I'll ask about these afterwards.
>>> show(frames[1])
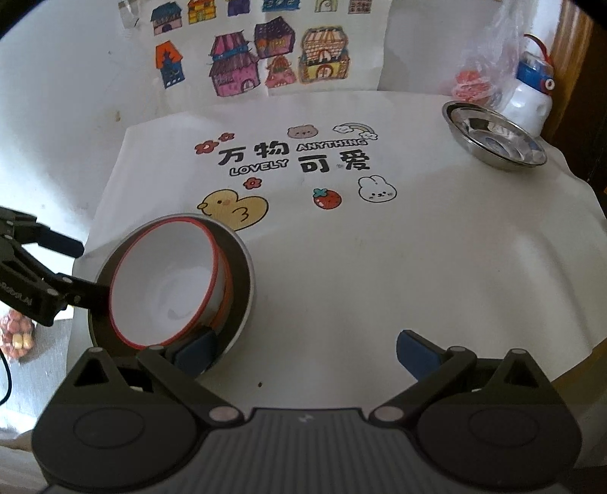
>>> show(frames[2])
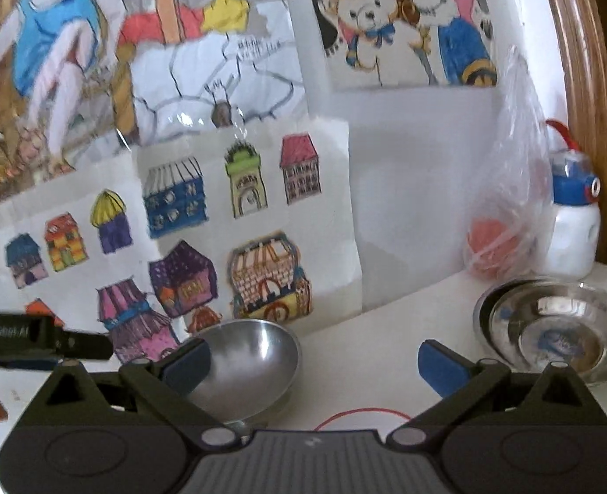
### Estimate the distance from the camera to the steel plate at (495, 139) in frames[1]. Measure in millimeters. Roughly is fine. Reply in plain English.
The depth is 328 millimeters.

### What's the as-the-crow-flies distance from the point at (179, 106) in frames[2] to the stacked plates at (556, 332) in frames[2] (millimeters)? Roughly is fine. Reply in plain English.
approx 407 millimeters

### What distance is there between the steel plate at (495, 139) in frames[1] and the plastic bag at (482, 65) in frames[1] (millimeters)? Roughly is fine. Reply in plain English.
They're about 150 millimeters apart.

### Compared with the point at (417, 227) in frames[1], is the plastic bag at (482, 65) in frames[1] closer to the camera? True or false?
False.

